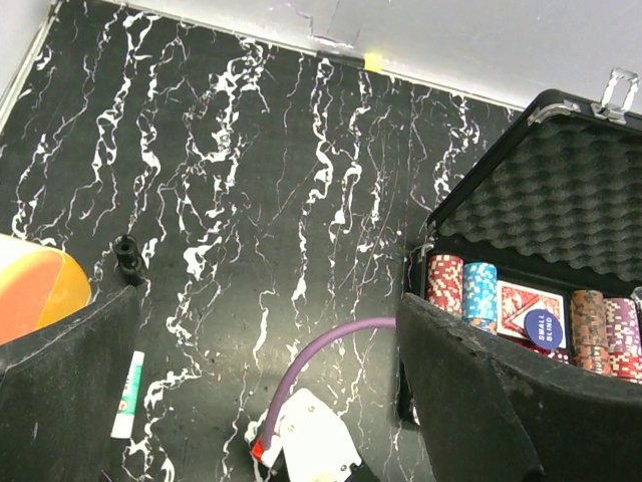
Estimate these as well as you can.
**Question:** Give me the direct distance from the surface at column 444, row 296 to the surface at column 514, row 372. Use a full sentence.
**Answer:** In the real scene, the surface at column 444, row 296 and the surface at column 514, row 372 are separated by 43.4 centimeters, point to point.

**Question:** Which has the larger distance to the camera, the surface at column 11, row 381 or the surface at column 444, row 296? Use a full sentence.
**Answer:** For the surface at column 11, row 381 versus the surface at column 444, row 296, the deeper object is the surface at column 444, row 296.

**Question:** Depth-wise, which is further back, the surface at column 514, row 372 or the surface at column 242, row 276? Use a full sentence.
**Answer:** In this photo, of the surface at column 514, row 372 and the surface at column 242, row 276, the more distant one is the surface at column 242, row 276.

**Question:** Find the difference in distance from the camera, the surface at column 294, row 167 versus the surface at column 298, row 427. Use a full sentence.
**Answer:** The front-to-back separation from the surface at column 298, row 427 back to the surface at column 294, row 167 is 25.9 centimeters.

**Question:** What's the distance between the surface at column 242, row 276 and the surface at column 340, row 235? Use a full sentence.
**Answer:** The actual distance between the surface at column 242, row 276 and the surface at column 340, row 235 is close to 13.5 centimeters.

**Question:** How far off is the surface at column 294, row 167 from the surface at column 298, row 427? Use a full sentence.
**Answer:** Going straight from the surface at column 298, row 427 to the surface at column 294, row 167 covers 34.5 centimeters.

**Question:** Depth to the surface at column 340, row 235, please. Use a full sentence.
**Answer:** Along the camera's viewing axis, the surface at column 340, row 235 is 54.7 centimeters out.

